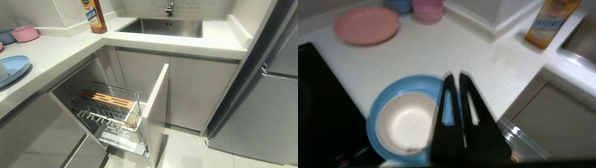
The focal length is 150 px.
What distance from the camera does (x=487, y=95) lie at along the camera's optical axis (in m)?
0.375

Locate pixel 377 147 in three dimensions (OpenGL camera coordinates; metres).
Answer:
(-0.126, -0.115, -0.271)

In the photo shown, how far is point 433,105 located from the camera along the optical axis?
0.313 m

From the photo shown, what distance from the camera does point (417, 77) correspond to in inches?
14.43

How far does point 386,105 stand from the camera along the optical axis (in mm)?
304

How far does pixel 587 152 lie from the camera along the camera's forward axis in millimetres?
553

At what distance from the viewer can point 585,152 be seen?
1.824 ft

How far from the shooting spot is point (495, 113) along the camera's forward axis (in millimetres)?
353

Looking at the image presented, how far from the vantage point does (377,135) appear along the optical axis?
0.284 meters

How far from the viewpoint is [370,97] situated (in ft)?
1.159
